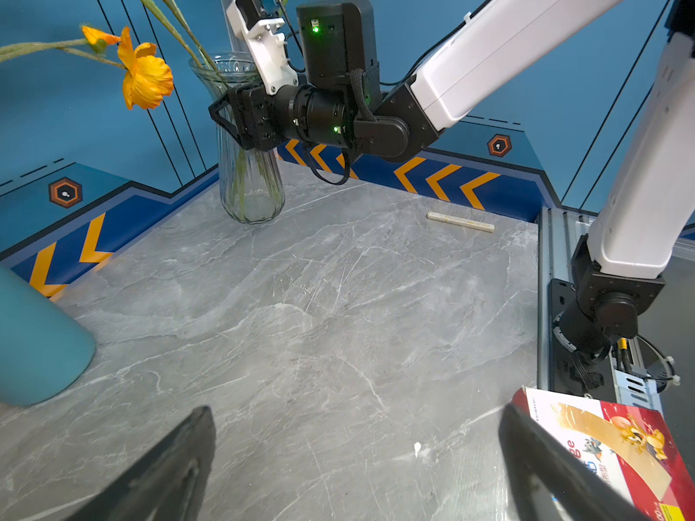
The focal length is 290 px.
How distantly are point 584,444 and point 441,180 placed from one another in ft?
1.76

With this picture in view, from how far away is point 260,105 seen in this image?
1.114 feet

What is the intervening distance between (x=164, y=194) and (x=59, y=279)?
0.752ft

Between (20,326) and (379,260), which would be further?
(379,260)

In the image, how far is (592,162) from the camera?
531mm

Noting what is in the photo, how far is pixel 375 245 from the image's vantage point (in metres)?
0.55

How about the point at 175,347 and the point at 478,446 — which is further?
the point at 175,347

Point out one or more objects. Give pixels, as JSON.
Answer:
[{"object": "glass vase", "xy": [249, 180]}]

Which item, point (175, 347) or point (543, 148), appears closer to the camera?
point (175, 347)

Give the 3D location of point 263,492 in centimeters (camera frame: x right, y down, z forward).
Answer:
(-8.5, 22.2, 30.7)

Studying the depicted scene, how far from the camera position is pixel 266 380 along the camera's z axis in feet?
1.26

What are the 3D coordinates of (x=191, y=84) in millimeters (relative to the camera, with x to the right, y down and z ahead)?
(-332, -352, 631)

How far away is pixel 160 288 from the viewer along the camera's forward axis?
494 mm

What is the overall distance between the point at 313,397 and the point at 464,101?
34.5 cm

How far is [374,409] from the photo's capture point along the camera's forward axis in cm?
35.6

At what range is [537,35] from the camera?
20.8 centimetres

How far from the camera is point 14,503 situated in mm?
309

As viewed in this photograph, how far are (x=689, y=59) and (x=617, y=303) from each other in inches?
8.46
